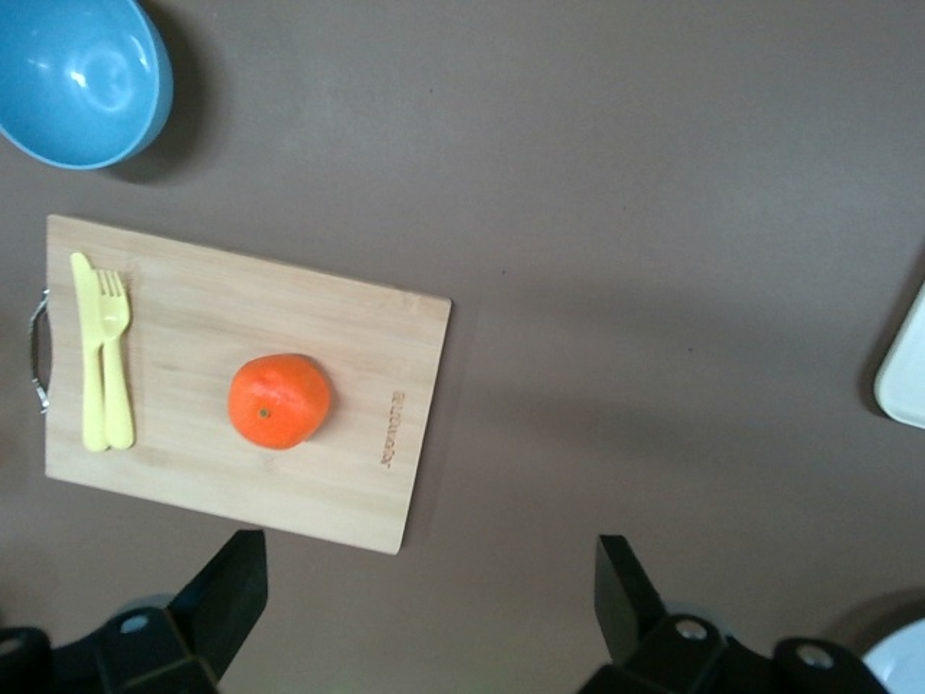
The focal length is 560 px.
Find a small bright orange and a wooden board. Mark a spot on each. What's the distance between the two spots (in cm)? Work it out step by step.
Small bright orange: pixel (278, 393), depth ≈ 41.9 cm
Wooden board: pixel (213, 310), depth ≈ 45.9 cm
Difference across the image ≈ 9.5 cm
Depth difference = 45.9 − 41.9 = 4.0 cm
Total distance = √(difference across the image² + depth difference²) = √(9.5² + 4.0²) = 10.3 cm
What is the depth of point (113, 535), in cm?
53.3
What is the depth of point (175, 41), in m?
0.418
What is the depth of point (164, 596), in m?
0.548
